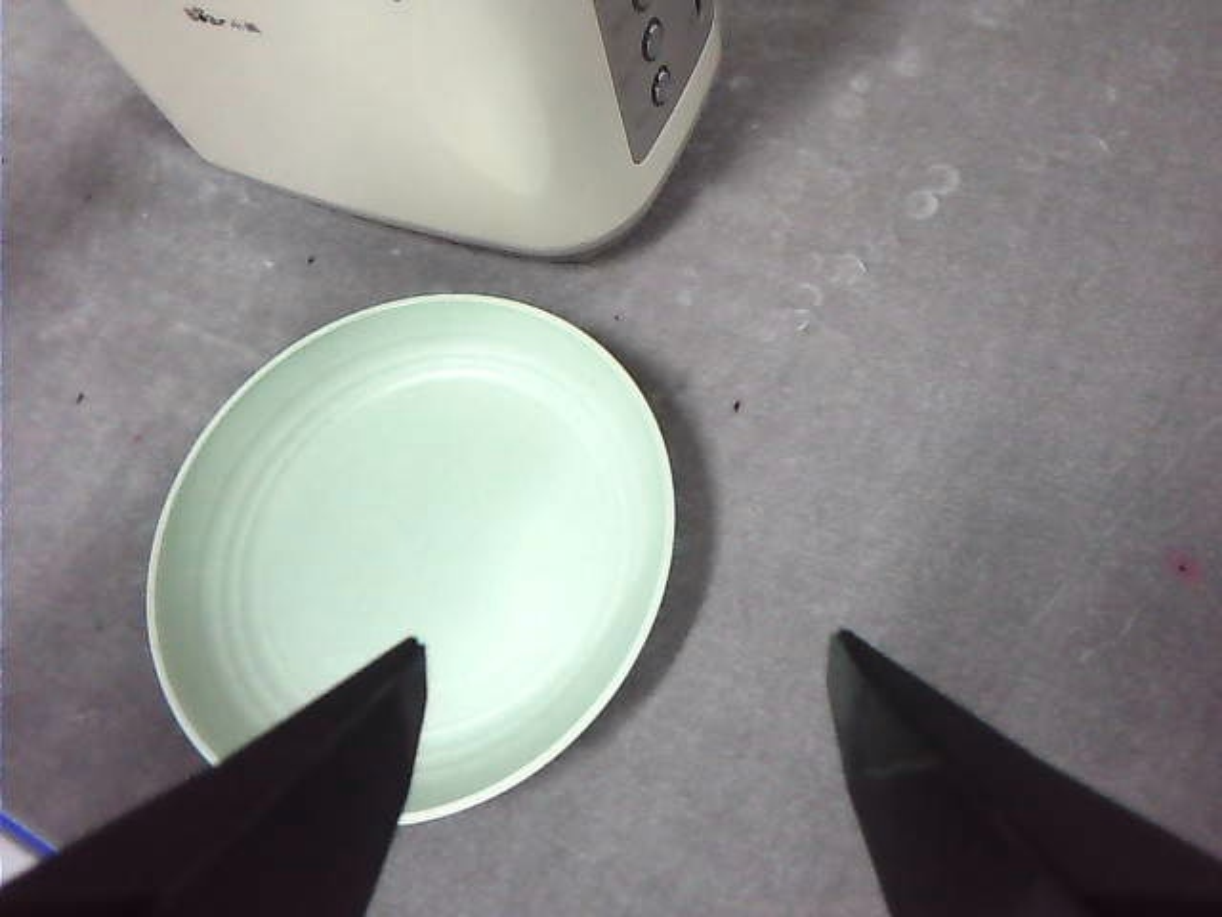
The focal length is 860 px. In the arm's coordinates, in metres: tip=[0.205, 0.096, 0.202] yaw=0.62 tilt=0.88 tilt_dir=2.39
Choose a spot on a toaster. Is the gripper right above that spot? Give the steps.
Toaster: pixel (524, 125)
Going straight down, the gripper lands at: (752, 808)
Offset right in the image: about -0.056 m
Offset up in the image: about 0.208 m
Image right, in the arm's axes = (cos(yaw), sin(yaw)) = (cos(0.62), sin(0.62)) = (0.814, 0.581)
Image up, in the arm's axes = (-sin(yaw), cos(yaw)) = (-0.581, 0.814)
Move = offset right * image right + offset up * image up = -0.056 * (0.814, 0.581) + 0.208 * (-0.581, 0.814) = (-0.166, 0.137) m
New position = tip + move = (0.205, 0.096) + (-0.166, 0.137) = (0.039, 0.233) m
Distance to move = sqrt((-0.166)^2 + 0.137^2) = 0.215 m
Lined up (within 0.02 m)? 0.215 >= 0.02, so no
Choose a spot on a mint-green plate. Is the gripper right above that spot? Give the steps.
Mint-green plate: pixel (443, 469)
Going straight down, the gripper lands at: (752, 808)
Offset right in the image: about -0.115 m
Offset up in the image: about 0.128 m
Image right, in the arm's axes = (cos(yaw), sin(yaw)) = (cos(0.62), sin(0.62)) = (0.814, 0.581)
Image up, in the arm's axes = (-sin(yaw), cos(yaw)) = (-0.581, 0.814)
Move = offset right * image right + offset up * image up = -0.115 * (0.814, 0.581) + 0.128 * (-0.581, 0.814) = (-0.168, 0.037) m
New position = tip + move = (0.205, 0.096) + (-0.168, 0.037) = (0.037, 0.133) m
Distance to move = sqrt((-0.168)^2 + 0.037^2) = 0.172 m
Lined up (within 0.02 m)? 0.172 >= 0.02, so no
